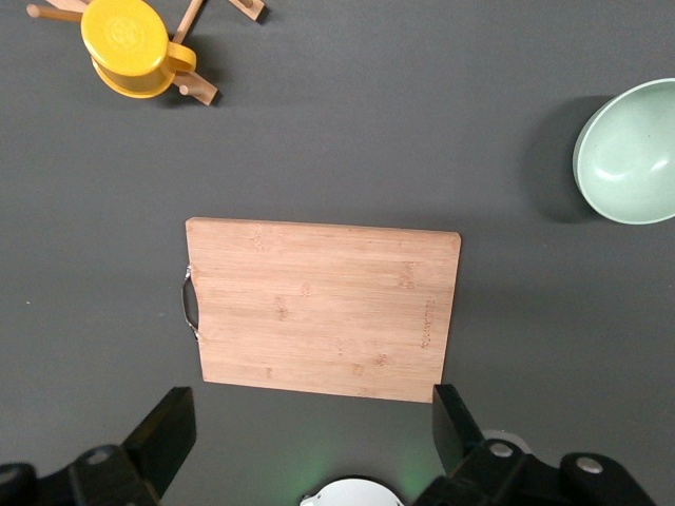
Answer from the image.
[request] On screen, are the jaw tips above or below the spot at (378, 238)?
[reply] below
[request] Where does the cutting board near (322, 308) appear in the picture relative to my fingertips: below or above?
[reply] above
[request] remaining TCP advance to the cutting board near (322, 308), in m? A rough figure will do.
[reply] 0.35 meters
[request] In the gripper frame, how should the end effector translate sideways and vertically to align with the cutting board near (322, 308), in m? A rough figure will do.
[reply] 0.01 meters left, then 0.03 meters down
